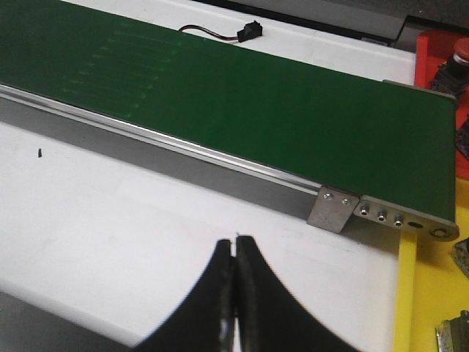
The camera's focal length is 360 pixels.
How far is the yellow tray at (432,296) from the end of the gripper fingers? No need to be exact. 29 centimeters
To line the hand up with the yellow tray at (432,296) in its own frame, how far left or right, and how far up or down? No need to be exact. 18 centimeters right, 15 centimeters down
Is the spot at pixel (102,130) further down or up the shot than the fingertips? up
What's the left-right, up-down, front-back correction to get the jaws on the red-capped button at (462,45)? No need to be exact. 26 centimeters right, 6 centimeters up, 34 centimeters forward
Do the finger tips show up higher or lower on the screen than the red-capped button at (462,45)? lower
